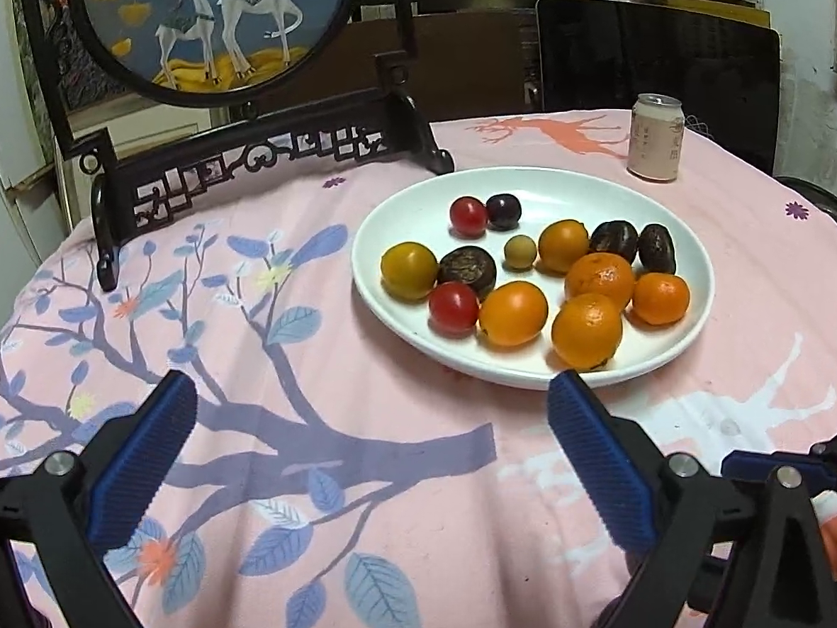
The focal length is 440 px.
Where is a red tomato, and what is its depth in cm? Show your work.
Pixel: (454, 308)
Edge pixels: (453, 281), (453, 334)
Size in pixels = 334 − 281 = 53 px
Actual size ≈ 3.0 cm
Distance from the camera = focal length × actual size ÷ size in pixels = 440 × 3.0 ÷ 53 = 24.9 cm
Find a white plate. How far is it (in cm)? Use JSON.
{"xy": [548, 196], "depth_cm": 36.9}
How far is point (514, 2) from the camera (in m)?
1.063
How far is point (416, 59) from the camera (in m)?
0.474
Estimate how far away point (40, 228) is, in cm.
113.6
